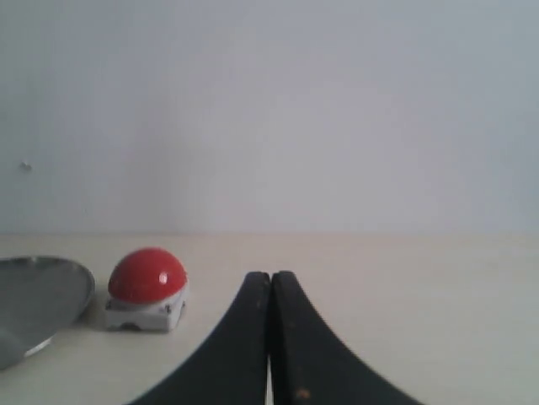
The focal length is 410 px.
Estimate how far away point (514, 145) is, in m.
0.63
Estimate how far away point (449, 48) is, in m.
0.58
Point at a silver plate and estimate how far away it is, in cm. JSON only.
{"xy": [45, 290], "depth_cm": 56.3}
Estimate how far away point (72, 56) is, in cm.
61.7
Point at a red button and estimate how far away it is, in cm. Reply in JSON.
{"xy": [148, 276], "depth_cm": 48.3}
